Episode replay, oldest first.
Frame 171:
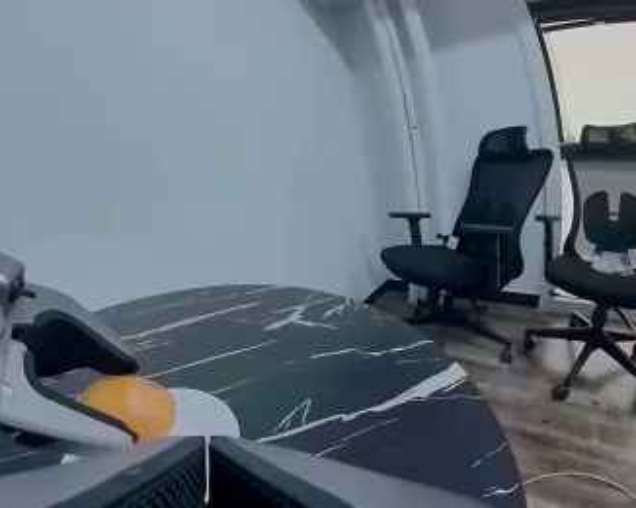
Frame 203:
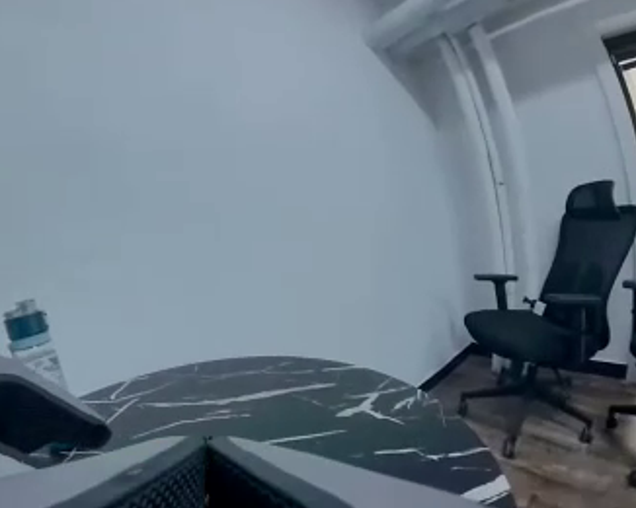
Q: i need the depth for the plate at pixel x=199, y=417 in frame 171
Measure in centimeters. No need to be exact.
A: ~21 cm.
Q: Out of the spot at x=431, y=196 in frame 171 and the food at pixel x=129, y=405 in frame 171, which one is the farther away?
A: The spot at x=431, y=196 in frame 171.
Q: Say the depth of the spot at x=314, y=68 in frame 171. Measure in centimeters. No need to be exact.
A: ~160 cm.
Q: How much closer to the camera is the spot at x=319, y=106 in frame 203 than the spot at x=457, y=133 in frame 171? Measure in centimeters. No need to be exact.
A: 53 cm.
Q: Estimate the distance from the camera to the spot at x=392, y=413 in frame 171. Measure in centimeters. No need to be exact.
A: ~23 cm.
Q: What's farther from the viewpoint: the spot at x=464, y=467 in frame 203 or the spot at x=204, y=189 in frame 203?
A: The spot at x=204, y=189 in frame 203.
